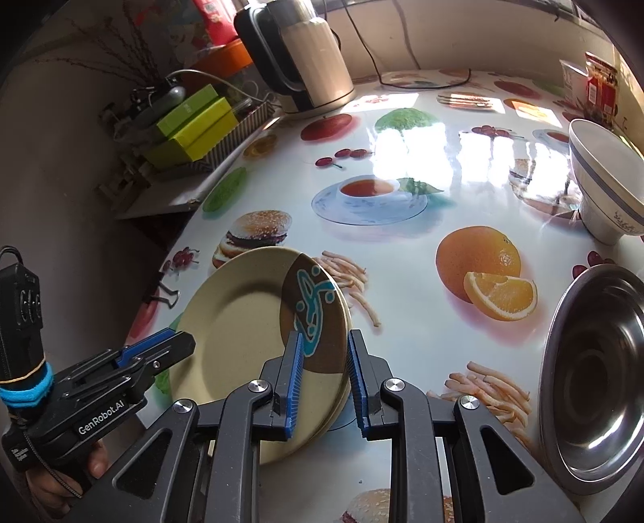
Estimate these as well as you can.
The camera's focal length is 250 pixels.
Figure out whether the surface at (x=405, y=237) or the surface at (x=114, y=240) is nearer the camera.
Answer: surface at (x=405, y=237)
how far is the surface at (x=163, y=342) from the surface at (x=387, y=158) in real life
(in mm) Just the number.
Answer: 265
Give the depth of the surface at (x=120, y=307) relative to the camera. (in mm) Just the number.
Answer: 823
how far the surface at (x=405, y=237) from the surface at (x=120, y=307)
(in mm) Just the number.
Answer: 1162
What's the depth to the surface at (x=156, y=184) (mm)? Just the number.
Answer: 589
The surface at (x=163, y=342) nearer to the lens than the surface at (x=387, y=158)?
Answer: Yes
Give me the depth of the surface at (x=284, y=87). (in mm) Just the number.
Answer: 285
